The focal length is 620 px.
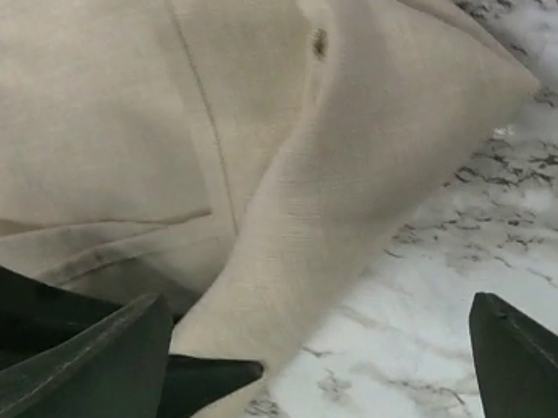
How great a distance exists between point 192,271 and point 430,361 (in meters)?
0.10

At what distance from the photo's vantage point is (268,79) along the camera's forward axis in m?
0.20

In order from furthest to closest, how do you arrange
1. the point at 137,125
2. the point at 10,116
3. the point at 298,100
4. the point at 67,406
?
1. the point at 10,116
2. the point at 137,125
3. the point at 298,100
4. the point at 67,406

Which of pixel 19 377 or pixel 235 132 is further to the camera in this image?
pixel 235 132

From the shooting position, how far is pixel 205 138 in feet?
0.76

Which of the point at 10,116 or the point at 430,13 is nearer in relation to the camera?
the point at 430,13

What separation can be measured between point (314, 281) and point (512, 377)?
0.09m

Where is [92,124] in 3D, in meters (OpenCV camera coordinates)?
(-0.073, -0.034, 0.257)

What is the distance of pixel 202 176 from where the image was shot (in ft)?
0.79

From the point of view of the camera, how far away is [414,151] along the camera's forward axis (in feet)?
0.56

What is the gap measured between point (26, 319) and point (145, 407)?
0.344ft

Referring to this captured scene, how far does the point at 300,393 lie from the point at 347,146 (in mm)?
141

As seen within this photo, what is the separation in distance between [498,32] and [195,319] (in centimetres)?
14.1

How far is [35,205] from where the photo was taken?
0.984ft

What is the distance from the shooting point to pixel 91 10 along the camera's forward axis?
231mm

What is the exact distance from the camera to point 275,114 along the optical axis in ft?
0.69

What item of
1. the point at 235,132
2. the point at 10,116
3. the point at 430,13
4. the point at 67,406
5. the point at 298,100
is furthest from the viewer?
the point at 10,116

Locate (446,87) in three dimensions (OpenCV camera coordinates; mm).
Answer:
(44, -32, 160)

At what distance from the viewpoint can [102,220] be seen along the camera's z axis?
0.923 ft

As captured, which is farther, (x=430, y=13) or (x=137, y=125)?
(x=137, y=125)

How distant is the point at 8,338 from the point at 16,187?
0.10 m

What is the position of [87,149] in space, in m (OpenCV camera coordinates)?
(-0.078, -0.024, 0.265)

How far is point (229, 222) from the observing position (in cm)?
24.4
